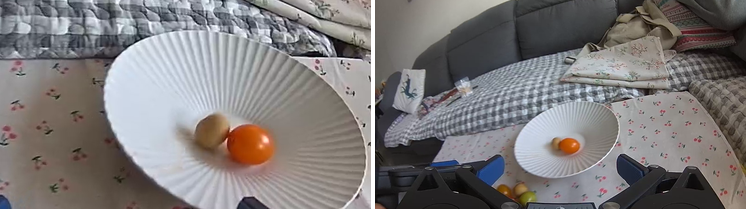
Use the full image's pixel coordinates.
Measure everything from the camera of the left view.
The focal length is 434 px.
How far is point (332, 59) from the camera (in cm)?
43.9
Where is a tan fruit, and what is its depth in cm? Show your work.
Pixel: (211, 130)
Edge pixels: (198, 146), (225, 116)
Apparent size = sqrt((225 - 198)^2 + (146 - 116)^2) = 40 px
Actual size ≈ 3.2 cm
Depth = focal length * actual size / apparent size = 434 * 3.2 / 40 = 34.7 cm
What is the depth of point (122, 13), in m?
0.41
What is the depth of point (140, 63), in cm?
36.1
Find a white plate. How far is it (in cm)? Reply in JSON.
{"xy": [188, 71], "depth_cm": 38.2}
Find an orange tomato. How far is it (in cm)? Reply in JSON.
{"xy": [249, 143], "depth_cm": 32.0}
